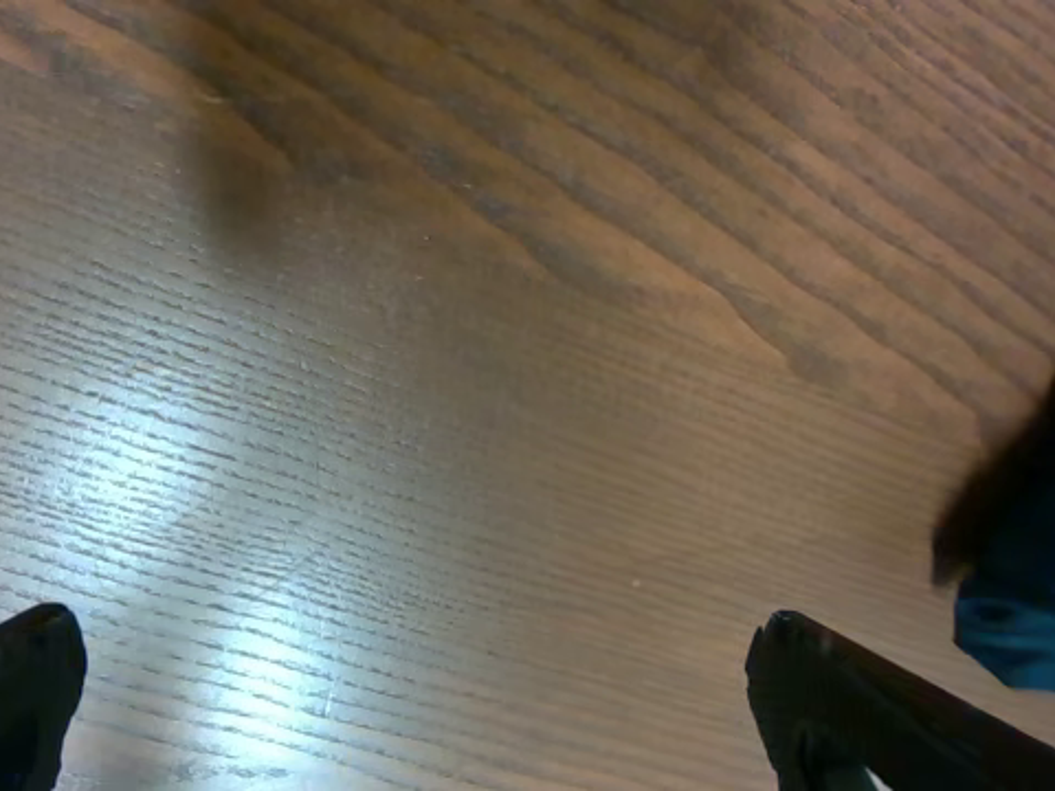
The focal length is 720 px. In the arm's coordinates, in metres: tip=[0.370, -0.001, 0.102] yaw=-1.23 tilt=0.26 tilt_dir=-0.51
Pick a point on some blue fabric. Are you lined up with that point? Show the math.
Blue fabric: pixel (1045, 594)
Where the gripper would land: (341, 404)
Error right in the picture ≈ 0.238 m
Error up in the picture ≈ -0.073 m
Picture right, in the arm's axes = (cos(yaw), sin(yaw)) = (cos(-1.23), sin(-1.23)) = (0.334, -0.942)
Picture up, in the arm's axes = (-sin(yaw), cos(yaw)) = (0.942, 0.334)
Move = error right · picture right + error up · picture up = 0.238 · (0.334, -0.942) + (-0.073) · (0.942, 0.334) = (0.011, -0.249) m
New position = tip + move = (0.370, -0.001) + (0.011, -0.249) = (0.381, -0.250) m
Distance to move = √(0.011² + (-0.249)²) = 0.249 m
Lined up (within 0.02 m)? 0.249 ≥ 0.02, so no
